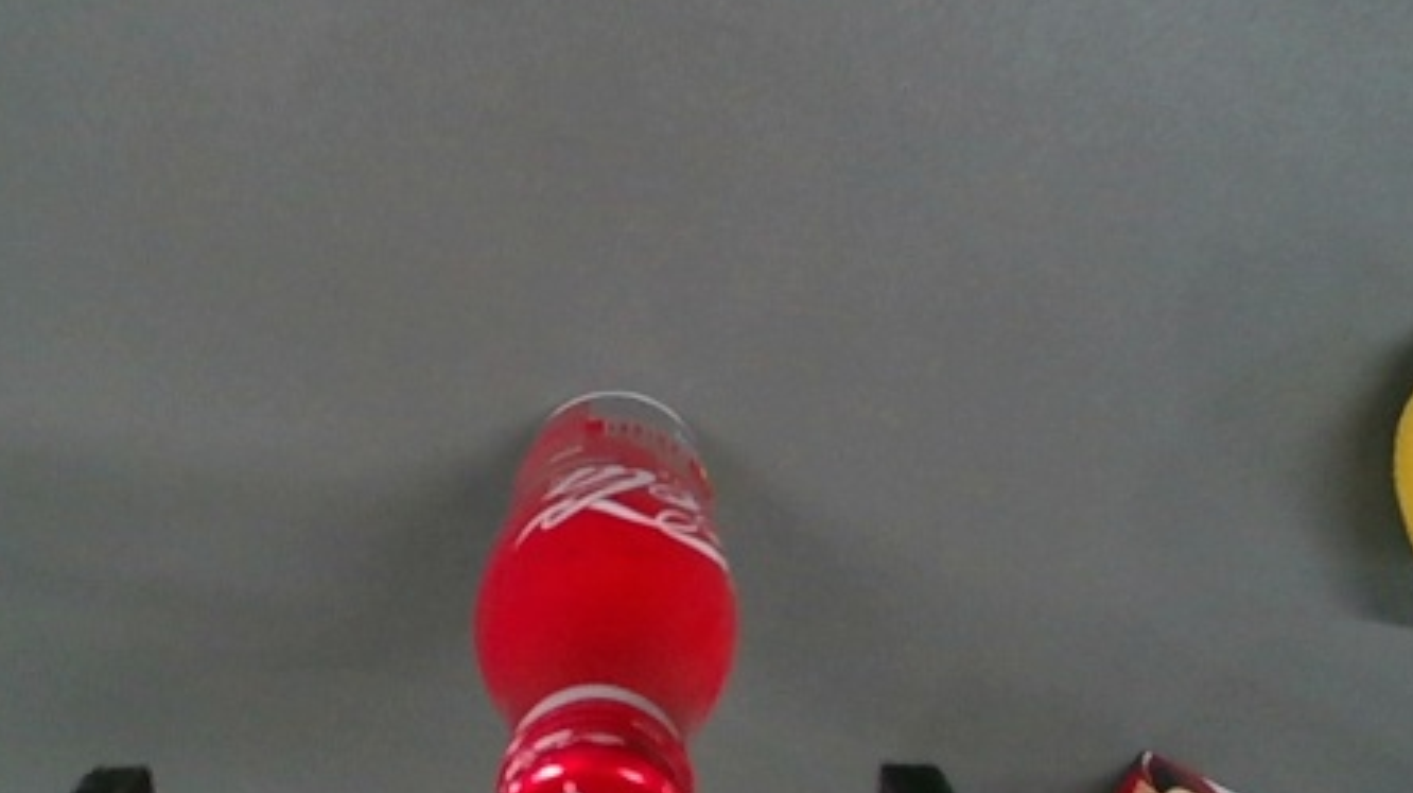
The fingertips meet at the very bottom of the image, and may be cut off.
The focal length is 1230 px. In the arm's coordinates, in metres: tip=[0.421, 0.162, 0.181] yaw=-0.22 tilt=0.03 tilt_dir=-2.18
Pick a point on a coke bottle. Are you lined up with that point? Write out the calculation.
Coke bottle: pixel (606, 613)
Spot straight below the gripper: (533, 606)
Gap right in the picture ≈ 0.012 m
Gap up in the picture ≈ 0.001 m
Picture right, in the arm's axes = (cos(yaw), sin(yaw)) = (cos(-0.22), sin(-0.22)) = (0.976, -0.218)
Picture up, in the arm's axes = (-sin(yaw), cos(yaw)) = (0.218, 0.976)
Move = gap right · picture right + gap up · picture up = 0.012 · (0.976, -0.218) + 0.001 · (0.218, 0.976) = (0.012, -0.002) m
New position = tip + move = (0.421, 0.162) + (0.012, -0.002) = (0.433, 0.160) m
Length of the move = √(0.012² + (-0.002)²) = 0.012 m
Lined up (within 0.02 m)? 0.012 < 0.02, so yes
